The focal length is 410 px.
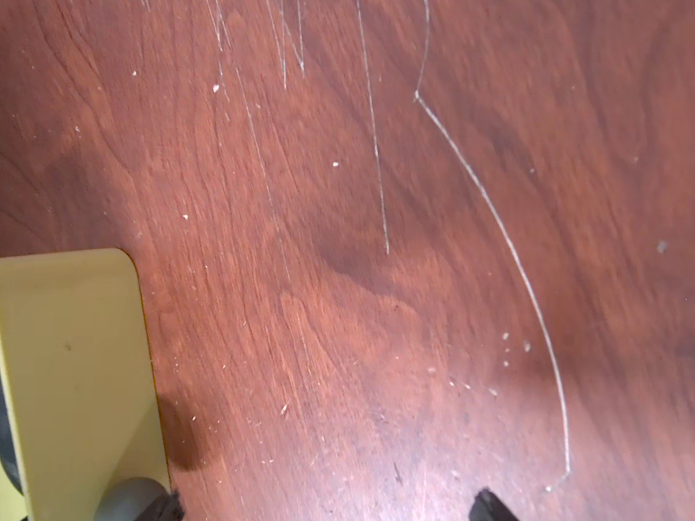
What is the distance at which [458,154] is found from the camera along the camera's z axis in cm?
12.0

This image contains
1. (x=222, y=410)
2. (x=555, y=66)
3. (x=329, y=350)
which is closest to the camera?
(x=555, y=66)

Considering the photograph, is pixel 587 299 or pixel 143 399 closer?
pixel 587 299

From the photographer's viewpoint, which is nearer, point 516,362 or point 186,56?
point 516,362

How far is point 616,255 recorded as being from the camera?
0.107 meters

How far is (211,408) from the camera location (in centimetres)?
16.8

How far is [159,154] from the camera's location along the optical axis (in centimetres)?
16.5

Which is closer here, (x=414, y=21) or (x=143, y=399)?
(x=414, y=21)

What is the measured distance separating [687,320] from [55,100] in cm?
24.7

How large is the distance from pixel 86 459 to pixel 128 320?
52 millimetres

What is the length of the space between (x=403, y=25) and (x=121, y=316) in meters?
0.147

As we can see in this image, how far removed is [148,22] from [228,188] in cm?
6.9

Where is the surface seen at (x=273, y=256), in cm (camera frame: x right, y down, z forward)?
(-2.7, -0.1, 14.8)

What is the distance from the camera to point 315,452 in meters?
0.150

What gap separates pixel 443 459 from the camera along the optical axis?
0.130m

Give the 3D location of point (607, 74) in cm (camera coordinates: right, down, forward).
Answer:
(6.3, -4.1, 10.5)

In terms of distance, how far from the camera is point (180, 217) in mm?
164

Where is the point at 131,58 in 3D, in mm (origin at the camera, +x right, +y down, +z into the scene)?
(-87, -75, 166)

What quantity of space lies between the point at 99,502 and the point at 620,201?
19.7cm

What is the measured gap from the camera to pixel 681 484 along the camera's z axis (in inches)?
4.17

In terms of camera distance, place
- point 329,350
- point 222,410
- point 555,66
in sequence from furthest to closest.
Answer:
1. point 222,410
2. point 329,350
3. point 555,66

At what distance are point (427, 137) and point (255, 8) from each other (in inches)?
2.86

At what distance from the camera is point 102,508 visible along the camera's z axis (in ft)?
0.485
